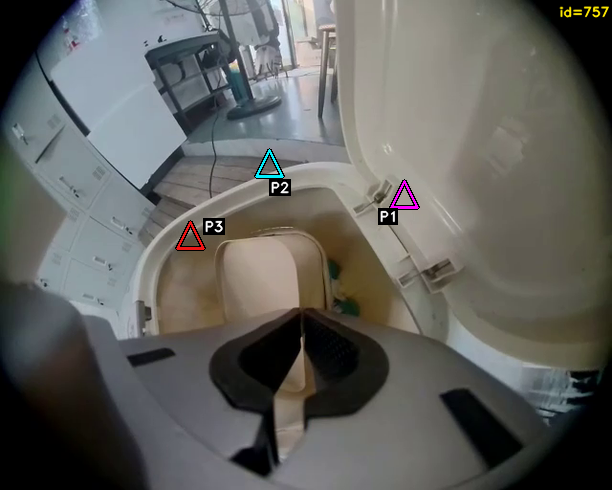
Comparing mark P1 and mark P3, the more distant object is mark P3.
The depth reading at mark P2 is 0.610 m.
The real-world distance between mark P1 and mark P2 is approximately 0.654 m.
